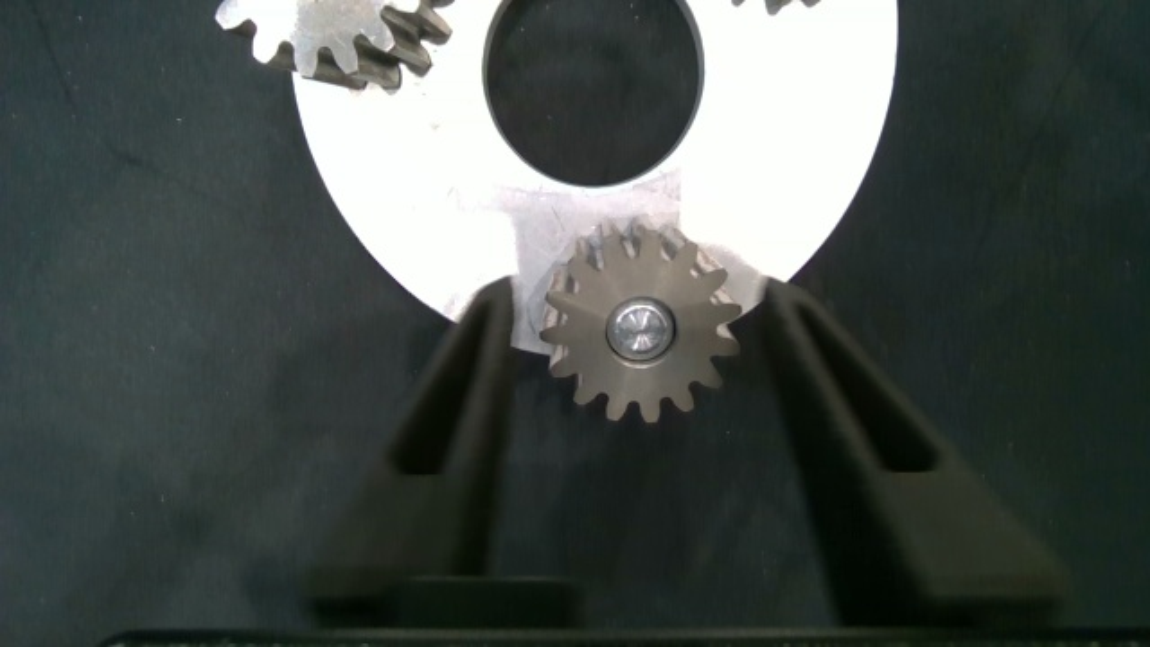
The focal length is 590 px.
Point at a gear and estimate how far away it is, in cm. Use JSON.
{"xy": [640, 311], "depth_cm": 12.1}
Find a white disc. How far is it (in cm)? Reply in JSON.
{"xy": [460, 218], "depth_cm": 13.8}
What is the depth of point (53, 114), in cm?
14.2
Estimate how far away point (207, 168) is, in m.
0.145
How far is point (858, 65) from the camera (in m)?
0.131
